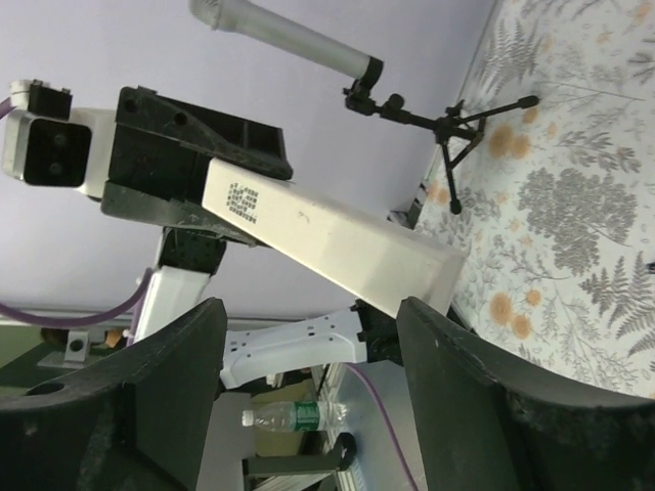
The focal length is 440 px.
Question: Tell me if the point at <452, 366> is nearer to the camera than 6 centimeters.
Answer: nope

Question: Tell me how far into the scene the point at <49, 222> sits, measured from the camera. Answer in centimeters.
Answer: 75 centimeters

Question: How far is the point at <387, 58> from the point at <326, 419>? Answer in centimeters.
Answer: 78 centimeters

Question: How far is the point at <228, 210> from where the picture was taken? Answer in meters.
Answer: 0.23 meters

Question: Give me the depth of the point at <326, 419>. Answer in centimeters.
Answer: 102 centimeters

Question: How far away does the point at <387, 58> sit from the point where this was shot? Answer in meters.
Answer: 0.72 meters

